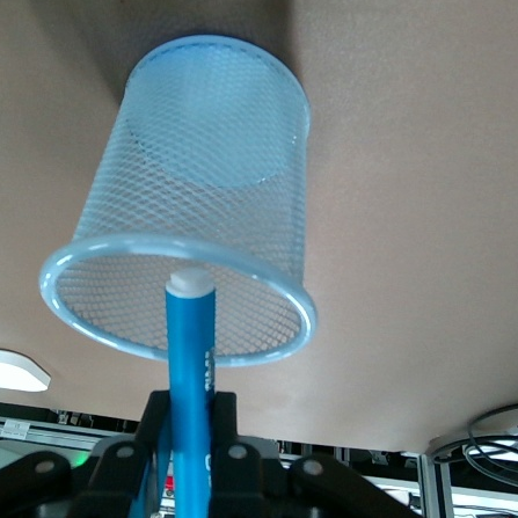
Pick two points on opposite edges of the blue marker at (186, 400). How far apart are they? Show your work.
Physical size ~ 1.3 cm
Edges: (170, 400), (211, 400)
Apparent size = 211 - 170 = 41 px
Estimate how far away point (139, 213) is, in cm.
11.9
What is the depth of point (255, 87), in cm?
15.1
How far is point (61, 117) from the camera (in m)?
0.203
